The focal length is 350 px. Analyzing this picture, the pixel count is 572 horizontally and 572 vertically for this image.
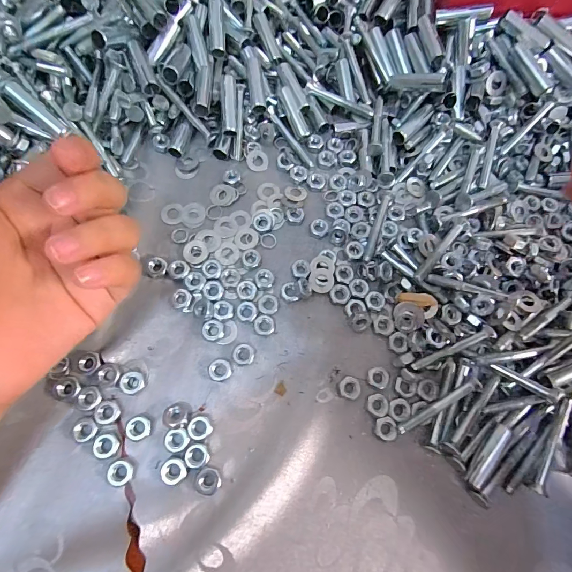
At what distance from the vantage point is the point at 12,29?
22.5 centimetres

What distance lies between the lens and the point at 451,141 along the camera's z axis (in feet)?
0.876

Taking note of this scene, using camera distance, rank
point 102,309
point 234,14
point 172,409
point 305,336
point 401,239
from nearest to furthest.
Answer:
point 102,309 < point 172,409 < point 305,336 < point 401,239 < point 234,14

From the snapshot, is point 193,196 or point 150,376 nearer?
point 150,376

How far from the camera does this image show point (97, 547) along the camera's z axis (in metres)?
0.178

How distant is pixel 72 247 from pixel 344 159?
197 millimetres

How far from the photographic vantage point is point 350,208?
0.252 meters

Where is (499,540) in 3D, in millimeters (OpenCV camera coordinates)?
(119, 142, 195)

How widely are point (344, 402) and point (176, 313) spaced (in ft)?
0.390

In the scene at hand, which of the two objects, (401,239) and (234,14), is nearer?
(401,239)

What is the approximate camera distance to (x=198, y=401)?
0.206 meters

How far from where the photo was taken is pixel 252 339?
221 mm

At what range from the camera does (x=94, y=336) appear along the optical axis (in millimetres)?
215

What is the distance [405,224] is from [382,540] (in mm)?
200

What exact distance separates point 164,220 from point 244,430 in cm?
14.8

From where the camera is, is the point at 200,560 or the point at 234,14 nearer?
the point at 200,560

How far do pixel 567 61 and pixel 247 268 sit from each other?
0.283m

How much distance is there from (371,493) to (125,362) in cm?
16.2

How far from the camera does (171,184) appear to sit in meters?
0.252

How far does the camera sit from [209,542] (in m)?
0.184

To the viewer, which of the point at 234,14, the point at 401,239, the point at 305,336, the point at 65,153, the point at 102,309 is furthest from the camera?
the point at 234,14

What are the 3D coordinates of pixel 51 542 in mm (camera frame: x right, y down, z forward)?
(-119, 130, 177)

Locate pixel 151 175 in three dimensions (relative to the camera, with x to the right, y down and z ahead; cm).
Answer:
(-9.7, -7.9, 25.2)
